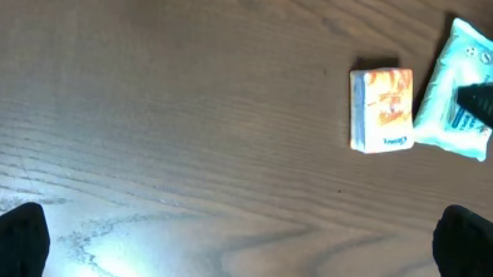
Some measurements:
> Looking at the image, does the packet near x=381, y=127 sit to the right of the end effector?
Yes.
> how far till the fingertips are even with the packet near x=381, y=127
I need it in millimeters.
239 millimeters.
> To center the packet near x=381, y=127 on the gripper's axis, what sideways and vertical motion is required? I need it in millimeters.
128 millimeters right, 123 millimeters down.
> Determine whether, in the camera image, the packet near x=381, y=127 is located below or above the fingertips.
Above.
